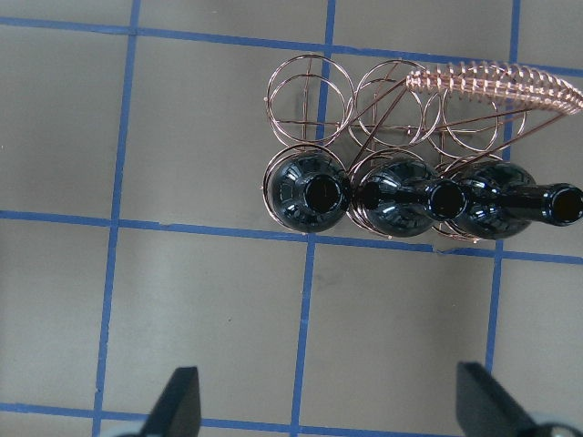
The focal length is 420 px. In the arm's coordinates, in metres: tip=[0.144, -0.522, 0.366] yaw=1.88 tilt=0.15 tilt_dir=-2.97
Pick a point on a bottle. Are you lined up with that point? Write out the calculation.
Bottle: at (506, 199)
Spot straight below the gripper: (298, 281)
Offset right in the image ~ 0.162 m
Offset up in the image ~ 0.080 m
Image right, in the arm's axes = (cos(yaw), sin(yaw)) = (cos(1.88), sin(1.88)) = (-0.304, 0.953)
Image up, in the arm's axes = (-sin(yaw), cos(yaw)) = (-0.953, -0.304)
Move = offset right * image right + offset up * image up = 0.162 * (-0.304, 0.953) + 0.080 * (-0.953, -0.304) = (-0.125, 0.130) m
Target = tip + move = (0.144, -0.522) + (-0.125, 0.130) = (0.019, -0.392) m
Distance to move = sqrt((-0.125)**2 + 0.130**2) = 0.180 m
Lined up (within 0.02 m)? 0.180 >= 0.02, so no
